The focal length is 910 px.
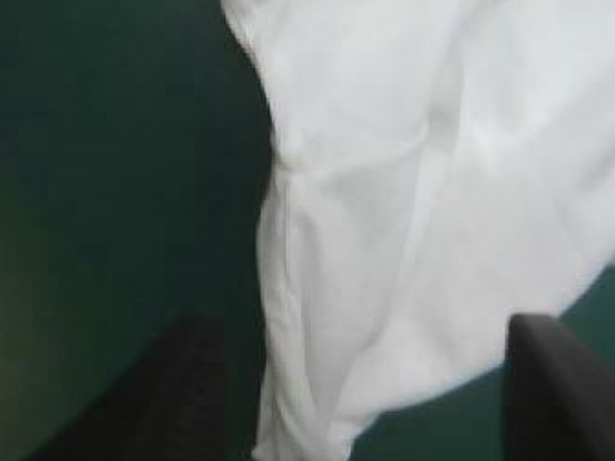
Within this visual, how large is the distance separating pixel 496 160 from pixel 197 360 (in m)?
0.186

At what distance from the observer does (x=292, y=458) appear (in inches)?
10.80

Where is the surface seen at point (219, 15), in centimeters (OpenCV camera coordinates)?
(-2.6, -6.4, 26.9)

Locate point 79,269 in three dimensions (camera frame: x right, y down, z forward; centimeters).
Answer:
(-6.7, 1.1, 27.7)

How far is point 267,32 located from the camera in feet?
0.752

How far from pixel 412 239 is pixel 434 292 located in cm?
1.9

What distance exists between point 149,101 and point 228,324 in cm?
7.1

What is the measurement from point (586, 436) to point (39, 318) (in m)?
0.218

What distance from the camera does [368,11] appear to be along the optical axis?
0.782ft

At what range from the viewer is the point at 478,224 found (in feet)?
0.903

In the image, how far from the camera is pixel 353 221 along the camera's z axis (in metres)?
0.251

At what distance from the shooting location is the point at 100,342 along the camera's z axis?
0.280m

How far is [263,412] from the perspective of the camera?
0.277 meters

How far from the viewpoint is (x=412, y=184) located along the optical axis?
10.20 inches

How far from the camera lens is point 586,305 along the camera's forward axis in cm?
28.3

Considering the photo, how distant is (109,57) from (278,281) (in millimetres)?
86

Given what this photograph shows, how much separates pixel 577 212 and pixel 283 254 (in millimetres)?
94

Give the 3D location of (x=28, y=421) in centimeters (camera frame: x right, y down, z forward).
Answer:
(-8.2, 5.5, 28.2)
